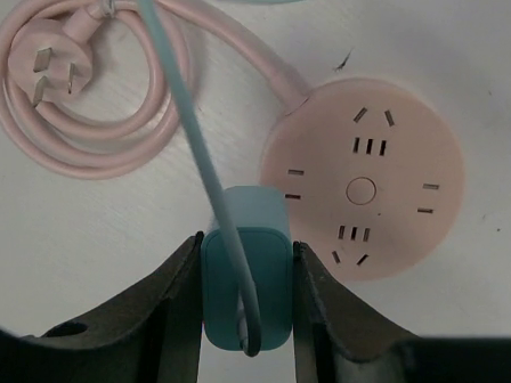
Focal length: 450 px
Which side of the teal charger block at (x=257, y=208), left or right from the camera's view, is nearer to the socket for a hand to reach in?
Right.
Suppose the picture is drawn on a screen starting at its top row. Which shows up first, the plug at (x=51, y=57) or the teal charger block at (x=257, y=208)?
The plug.
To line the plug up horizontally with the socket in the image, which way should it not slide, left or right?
Left.
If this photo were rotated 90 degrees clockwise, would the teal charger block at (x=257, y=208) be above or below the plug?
Below.
